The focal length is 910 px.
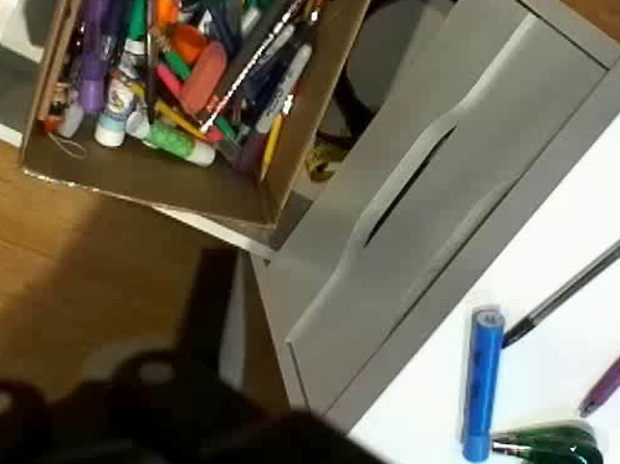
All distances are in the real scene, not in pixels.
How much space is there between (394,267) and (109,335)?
2.857 feet

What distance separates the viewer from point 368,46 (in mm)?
872

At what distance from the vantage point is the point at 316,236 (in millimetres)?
775

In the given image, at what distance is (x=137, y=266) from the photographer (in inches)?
54.45

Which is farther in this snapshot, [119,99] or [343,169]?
[343,169]

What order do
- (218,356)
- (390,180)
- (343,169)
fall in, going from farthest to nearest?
1. (343,169)
2. (390,180)
3. (218,356)

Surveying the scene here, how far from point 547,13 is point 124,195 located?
335 millimetres

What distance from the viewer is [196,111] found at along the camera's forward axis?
700 millimetres

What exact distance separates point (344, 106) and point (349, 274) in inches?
9.28

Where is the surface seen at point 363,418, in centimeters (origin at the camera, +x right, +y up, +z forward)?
(3.5, -12.1, 59.8)

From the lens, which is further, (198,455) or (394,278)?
(394,278)

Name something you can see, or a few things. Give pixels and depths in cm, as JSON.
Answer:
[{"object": "eraser", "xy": [204, 80], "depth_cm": 68.6}, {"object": "blue marker", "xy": [483, 385], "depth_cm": 58.0}, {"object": "black pen", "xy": [595, 271], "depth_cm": 56.6}, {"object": "green tape dispenser", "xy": [558, 450], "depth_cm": 62.8}]

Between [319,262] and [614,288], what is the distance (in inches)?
10.00

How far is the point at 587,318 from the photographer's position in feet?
1.925

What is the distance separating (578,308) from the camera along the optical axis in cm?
58.1

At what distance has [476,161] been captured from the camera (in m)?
0.633

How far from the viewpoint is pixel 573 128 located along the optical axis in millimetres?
539

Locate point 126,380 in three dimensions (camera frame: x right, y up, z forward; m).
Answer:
(-0.023, -0.019, 0.116)
